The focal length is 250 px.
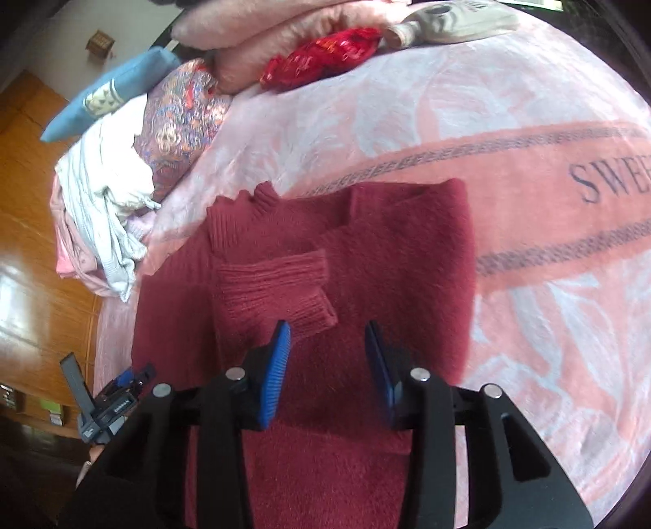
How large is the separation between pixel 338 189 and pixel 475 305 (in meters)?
0.17

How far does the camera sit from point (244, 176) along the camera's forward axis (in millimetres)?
354

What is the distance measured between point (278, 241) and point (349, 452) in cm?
19.4

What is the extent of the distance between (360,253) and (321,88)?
352mm

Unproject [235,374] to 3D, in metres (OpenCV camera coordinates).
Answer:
(-0.032, 0.038, 0.078)

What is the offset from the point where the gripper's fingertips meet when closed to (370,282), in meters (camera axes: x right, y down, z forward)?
(0.029, -0.026, 0.039)

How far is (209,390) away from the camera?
0.226 ft

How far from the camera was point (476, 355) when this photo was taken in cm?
13.1

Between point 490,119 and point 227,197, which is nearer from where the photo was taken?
point 490,119

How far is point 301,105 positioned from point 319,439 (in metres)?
0.45

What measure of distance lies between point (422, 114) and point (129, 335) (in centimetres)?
65.4

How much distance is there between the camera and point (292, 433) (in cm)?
16.3

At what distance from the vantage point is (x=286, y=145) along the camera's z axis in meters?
0.33

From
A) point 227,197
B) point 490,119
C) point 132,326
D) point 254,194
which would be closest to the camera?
point 490,119

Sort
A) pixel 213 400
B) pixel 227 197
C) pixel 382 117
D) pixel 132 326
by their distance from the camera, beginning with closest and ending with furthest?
pixel 213 400 → pixel 382 117 → pixel 227 197 → pixel 132 326

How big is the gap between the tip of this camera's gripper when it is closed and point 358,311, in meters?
0.05

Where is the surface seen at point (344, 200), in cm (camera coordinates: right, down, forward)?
(1.5, -5.7, 20.7)

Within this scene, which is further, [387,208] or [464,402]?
[387,208]

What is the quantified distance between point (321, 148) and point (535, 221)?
0.24 meters

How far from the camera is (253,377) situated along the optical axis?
80 millimetres

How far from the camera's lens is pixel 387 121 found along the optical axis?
0.24 m

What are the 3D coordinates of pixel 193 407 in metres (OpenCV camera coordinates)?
(-0.044, 0.047, 0.065)

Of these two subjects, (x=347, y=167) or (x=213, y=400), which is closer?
(x=213, y=400)

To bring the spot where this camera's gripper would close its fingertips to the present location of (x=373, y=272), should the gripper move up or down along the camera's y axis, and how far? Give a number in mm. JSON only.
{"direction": "up", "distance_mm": 33}

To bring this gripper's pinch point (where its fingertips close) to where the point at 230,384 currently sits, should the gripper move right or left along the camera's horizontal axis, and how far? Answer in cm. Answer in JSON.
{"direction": "left", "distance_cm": 3.4}

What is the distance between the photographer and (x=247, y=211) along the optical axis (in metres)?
0.28

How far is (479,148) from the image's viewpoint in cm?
17.6
